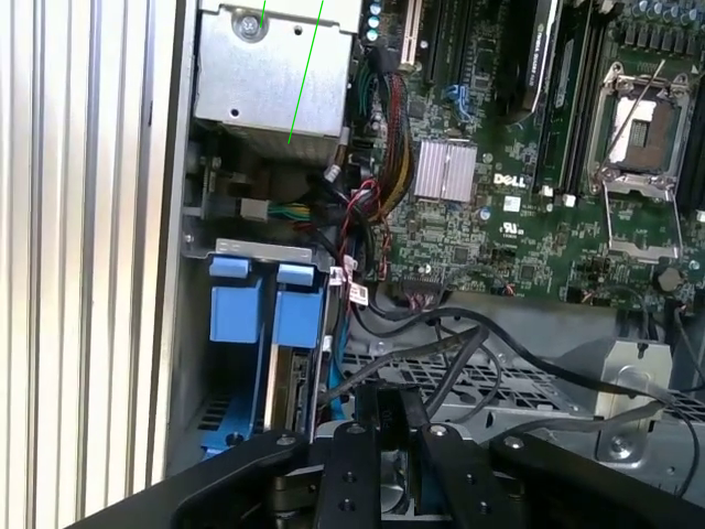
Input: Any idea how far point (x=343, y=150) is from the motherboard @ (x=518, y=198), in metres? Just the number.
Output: 0.143
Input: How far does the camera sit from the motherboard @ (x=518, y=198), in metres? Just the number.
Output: 0.344
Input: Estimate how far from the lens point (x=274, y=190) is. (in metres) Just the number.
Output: 0.325
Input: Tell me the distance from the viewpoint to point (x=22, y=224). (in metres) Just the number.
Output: 0.331
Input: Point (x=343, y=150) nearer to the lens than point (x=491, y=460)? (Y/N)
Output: N
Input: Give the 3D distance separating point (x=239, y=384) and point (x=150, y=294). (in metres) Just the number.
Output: 0.105
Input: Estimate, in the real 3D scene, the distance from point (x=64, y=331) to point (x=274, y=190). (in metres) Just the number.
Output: 0.204
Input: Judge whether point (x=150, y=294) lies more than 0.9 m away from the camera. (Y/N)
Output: N
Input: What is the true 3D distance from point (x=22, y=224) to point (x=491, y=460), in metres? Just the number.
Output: 0.372
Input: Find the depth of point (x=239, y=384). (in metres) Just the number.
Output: 0.325
